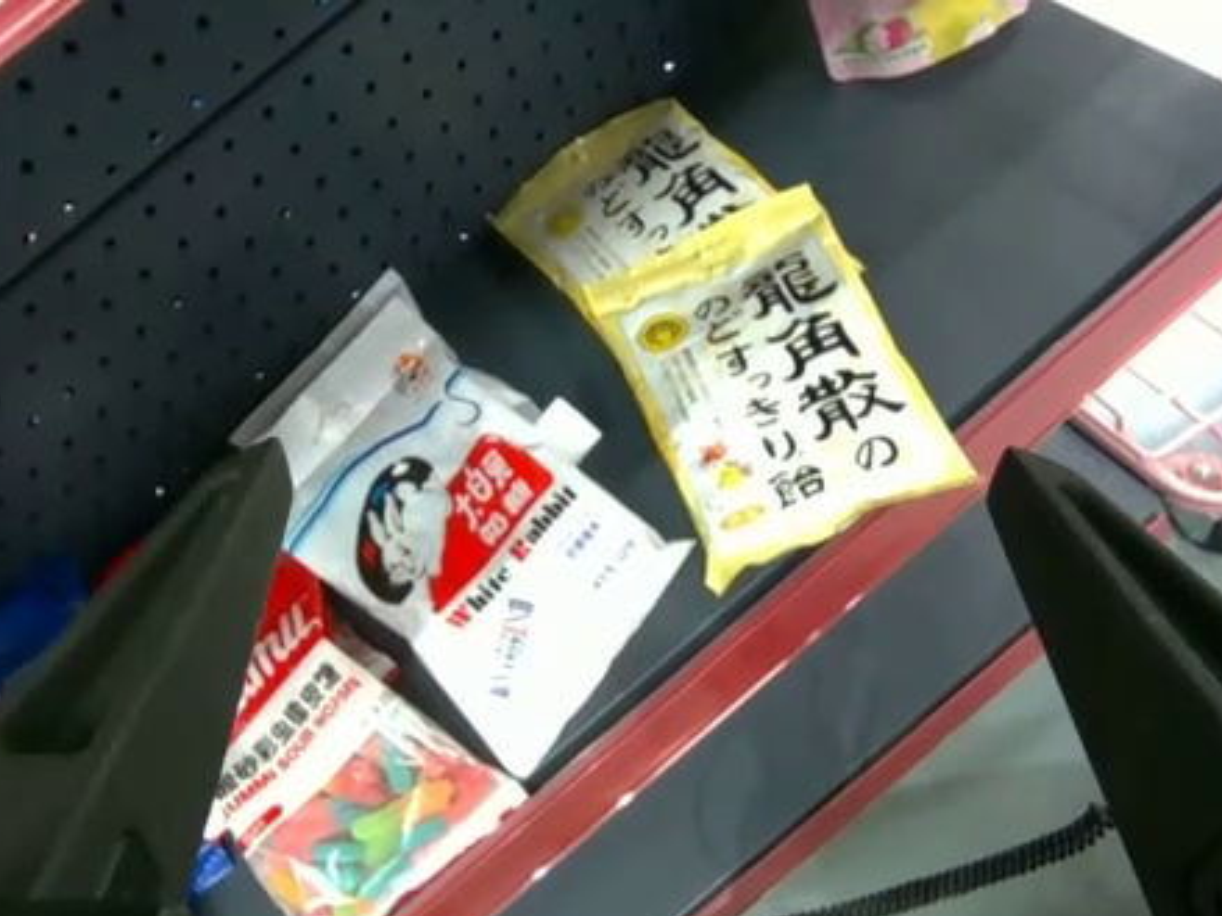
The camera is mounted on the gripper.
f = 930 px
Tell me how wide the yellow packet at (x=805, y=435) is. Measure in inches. The real-world width of the yellow packet at (x=805, y=435) is close to 4.8 inches.
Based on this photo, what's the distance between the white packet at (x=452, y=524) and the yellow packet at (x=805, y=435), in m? Between the white packet at (x=452, y=524) and the yellow packet at (x=805, y=435), the distance is 0.175 metres.
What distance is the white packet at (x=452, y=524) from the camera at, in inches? The camera is separated from the white packet at (x=452, y=524) by 17.8 inches.
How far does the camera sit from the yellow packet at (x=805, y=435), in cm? From the lens, the yellow packet at (x=805, y=435) is about 43.9 centimetres away.
